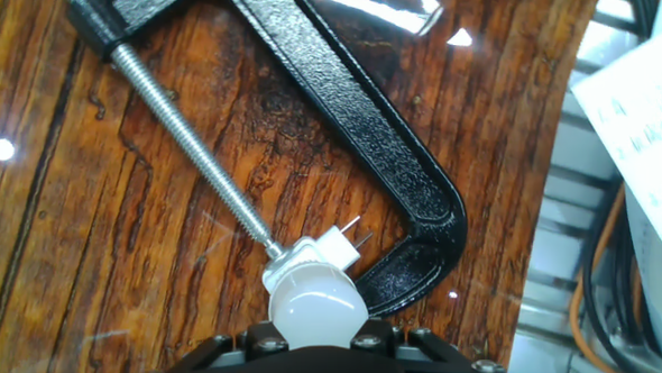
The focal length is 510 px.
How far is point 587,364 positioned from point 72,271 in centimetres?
36.4

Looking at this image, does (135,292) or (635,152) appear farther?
(135,292)

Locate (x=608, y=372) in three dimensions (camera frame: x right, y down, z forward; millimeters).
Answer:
(182, 121, 333)

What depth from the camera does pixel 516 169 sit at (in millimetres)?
373

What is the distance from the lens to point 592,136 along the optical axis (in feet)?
1.242

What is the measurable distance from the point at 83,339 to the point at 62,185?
107 mm

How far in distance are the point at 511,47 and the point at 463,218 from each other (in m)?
0.130

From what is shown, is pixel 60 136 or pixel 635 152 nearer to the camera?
pixel 635 152

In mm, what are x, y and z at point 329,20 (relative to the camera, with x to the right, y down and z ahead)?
(-1, -118, 362)

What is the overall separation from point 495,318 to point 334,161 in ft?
0.539

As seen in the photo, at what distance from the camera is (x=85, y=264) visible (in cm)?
35.1

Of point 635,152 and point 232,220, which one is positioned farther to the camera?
point 232,220

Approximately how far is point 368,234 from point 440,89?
11.7 centimetres

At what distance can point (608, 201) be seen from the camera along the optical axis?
14.93 inches

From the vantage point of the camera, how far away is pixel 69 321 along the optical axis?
1.147ft

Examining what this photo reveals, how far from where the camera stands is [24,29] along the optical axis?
13.64 inches

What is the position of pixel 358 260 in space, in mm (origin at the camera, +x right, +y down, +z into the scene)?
(20, 53, 364)

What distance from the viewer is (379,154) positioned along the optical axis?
354mm

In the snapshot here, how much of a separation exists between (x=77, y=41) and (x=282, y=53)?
14.0cm

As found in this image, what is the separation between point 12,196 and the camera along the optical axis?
34.6 cm

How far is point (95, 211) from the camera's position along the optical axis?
35.1cm
